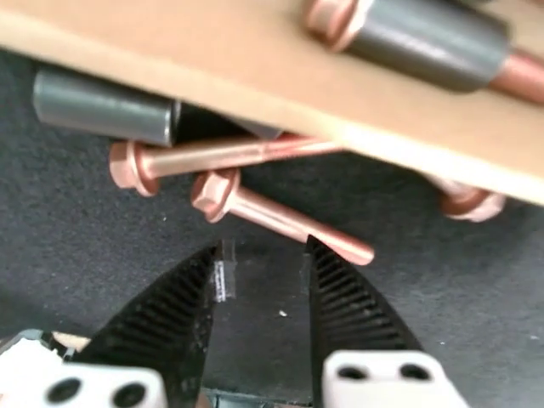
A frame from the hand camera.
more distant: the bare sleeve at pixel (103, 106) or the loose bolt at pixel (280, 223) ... the loose bolt
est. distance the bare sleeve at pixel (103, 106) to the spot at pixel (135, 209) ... 6 centimeters
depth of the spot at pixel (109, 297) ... 19 centimeters
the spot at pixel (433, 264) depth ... 14 centimeters
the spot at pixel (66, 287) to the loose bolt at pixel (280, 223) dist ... 12 centimeters
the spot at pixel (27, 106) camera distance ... 12 centimeters
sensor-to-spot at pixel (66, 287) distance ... 19 centimeters
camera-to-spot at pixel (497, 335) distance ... 17 centimeters
